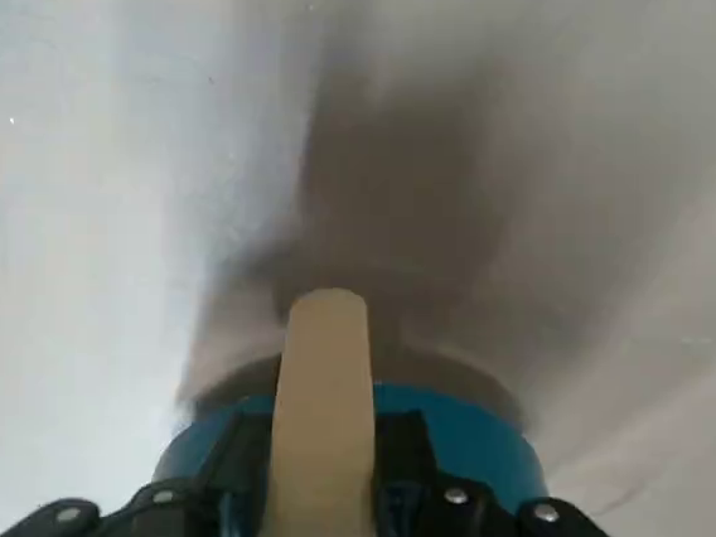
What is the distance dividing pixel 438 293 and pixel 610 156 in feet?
0.290

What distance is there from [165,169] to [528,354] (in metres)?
0.192

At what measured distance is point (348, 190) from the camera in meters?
0.190

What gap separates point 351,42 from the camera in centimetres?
15.7

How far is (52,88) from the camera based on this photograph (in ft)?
0.538

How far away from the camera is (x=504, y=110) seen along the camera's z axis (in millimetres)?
171

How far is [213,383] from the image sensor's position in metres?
0.261

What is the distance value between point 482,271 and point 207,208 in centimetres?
11.9

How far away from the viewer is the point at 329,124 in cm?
17.3

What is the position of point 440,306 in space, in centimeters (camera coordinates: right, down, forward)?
(3.9, 1.8, 22.9)

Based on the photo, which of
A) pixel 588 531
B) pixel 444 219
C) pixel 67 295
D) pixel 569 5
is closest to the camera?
pixel 588 531

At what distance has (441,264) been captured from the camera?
8.39 inches

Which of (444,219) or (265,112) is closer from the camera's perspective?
(265,112)

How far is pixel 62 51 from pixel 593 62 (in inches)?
6.80

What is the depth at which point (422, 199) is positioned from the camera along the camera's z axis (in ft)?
0.633

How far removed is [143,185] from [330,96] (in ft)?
0.264

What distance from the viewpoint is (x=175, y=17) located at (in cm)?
15.1

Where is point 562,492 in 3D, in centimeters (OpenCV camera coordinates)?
(14.7, 16.1, 34.4)

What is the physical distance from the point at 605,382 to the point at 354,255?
0.164m

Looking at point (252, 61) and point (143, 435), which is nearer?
point (252, 61)

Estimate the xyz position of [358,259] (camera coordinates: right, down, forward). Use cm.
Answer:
(0.0, -0.4, 21.0)

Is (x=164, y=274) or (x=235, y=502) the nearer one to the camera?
(x=235, y=502)

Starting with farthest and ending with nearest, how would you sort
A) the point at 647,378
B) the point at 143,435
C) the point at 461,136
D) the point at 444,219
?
1. the point at 143,435
2. the point at 647,378
3. the point at 444,219
4. the point at 461,136
